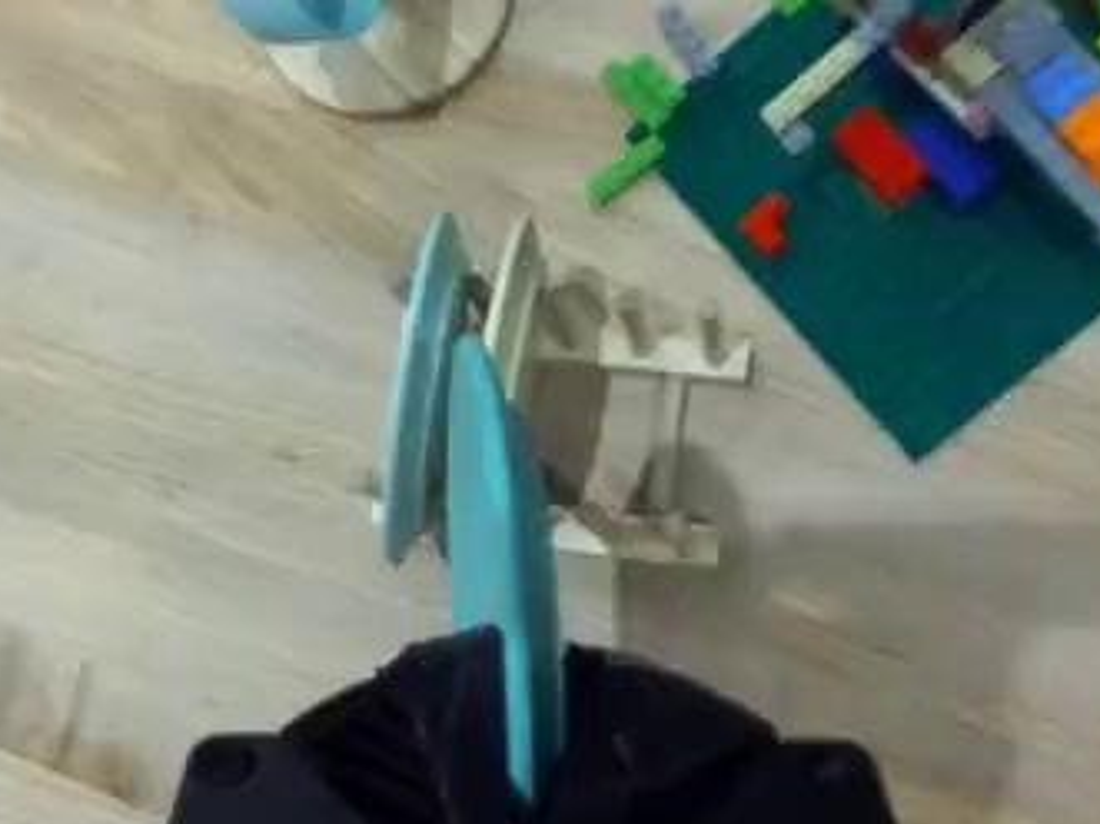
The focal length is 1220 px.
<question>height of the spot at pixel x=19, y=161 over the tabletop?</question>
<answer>0.0 cm.</answer>
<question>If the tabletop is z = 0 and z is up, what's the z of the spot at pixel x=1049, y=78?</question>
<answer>7.3 cm.</answer>
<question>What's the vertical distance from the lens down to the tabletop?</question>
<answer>43.7 cm.</answer>
